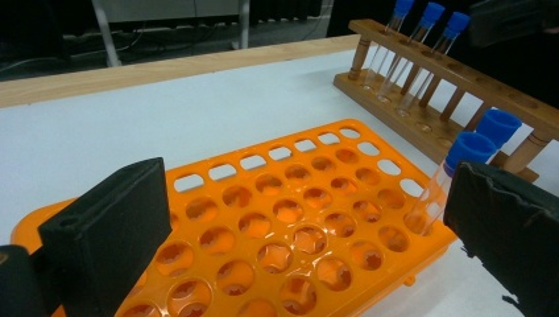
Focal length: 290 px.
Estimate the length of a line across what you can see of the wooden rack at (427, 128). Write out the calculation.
Actual span ≈ 9.1 cm
Edges: (420, 149), (461, 63)
Span in pixels = √((461 - 420)² + (149 - 63)²) = 95 px
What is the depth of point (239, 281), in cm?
14.1
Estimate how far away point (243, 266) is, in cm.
14.5
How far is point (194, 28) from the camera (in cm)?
204.5
